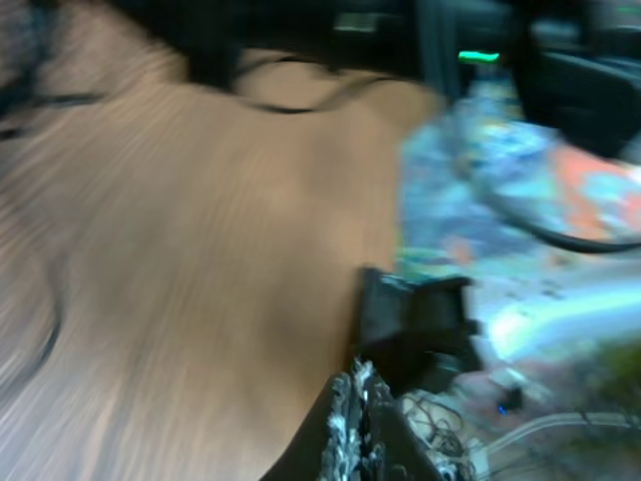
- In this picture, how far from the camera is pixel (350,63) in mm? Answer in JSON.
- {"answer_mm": 192}
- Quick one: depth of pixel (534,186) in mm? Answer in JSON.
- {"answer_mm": 903}
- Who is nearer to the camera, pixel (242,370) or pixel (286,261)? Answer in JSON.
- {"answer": "pixel (242,370)"}
